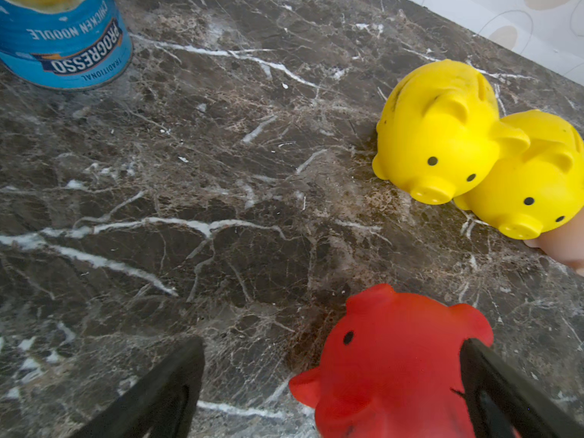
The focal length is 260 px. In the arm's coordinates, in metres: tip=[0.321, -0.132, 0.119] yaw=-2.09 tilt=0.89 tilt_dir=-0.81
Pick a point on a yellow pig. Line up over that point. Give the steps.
Yellow pig: pixel (444, 136)
Where the gripper would land: (280, 333)
Error right in the image ~ 0.097 m
Error up in the image ~ 0.128 m
Image right, in the arm's axes = (cos(yaw), sin(yaw)) = (cos(-2.09), sin(-2.09)) = (-0.496, -0.868)
Image up, in the arm's axes = (-sin(yaw), cos(yaw)) = (0.868, -0.496)
Move = error right * image right + error up * image up = 0.097 * (-0.496, -0.868) + 0.128 * (0.868, -0.496) = (0.063, -0.148) m
Target = tip + move = (0.321, -0.132) + (0.063, -0.148) = (0.384, -0.280) m
Length of the move = sqrt(0.063**2 + (-0.148)**2) = 0.161 m
Lined up already (within 0.02 m)? 0.161 >= 0.02, so no
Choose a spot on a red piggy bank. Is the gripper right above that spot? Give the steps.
Red piggy bank: pixel (382, 387)
Where the gripper would land: (280, 333)
Error right in the image ~ 0.034 m
Error up in the image ~ -0.017 m
Image right, in the arm's axes = (cos(yaw), sin(yaw)) = (cos(-2.09), sin(-2.09)) = (-0.496, -0.868)
Image up, in the arm's axes = (-sin(yaw), cos(yaw)) = (0.868, -0.496)
Move = error right * image right + error up * image up = 0.034 * (-0.496, -0.868) + (-0.017) * (0.868, -0.496) = (-0.032, -0.021) m
Target = tip + move = (0.321, -0.132) + (-0.032, -0.021) = (0.289, -0.153) m
Length of the move = sqrt((-0.032)**2 + (-0.021)**2) = 0.038 m
Lined up (within 0.02 m)? 0.038 >= 0.02, so no
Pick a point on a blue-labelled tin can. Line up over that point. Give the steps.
Blue-labelled tin can: pixel (51, 26)
Where the gripper would land: (280, 333)
Error right in the image ~ -0.161 m
Error up in the image ~ 0.166 m
Image right, in the arm's axes = (cos(yaw), sin(yaw)) = (cos(-2.09), sin(-2.09)) = (-0.496, -0.868)
Image up, in the arm's axes = (-sin(yaw), cos(yaw)) = (0.868, -0.496)
Move = error right * image right + error up * image up = -0.161 * (-0.496, -0.868) + 0.166 * (0.868, -0.496) = (0.224, 0.057) m
Target = tip + move = (0.321, -0.132) + (0.224, 0.057) = (0.545, -0.075) m
Length of the move = sqrt(0.224**2 + 0.057**2) = 0.231 m
Lined up already (within 0.02 m)? 0.231 >= 0.02, so no
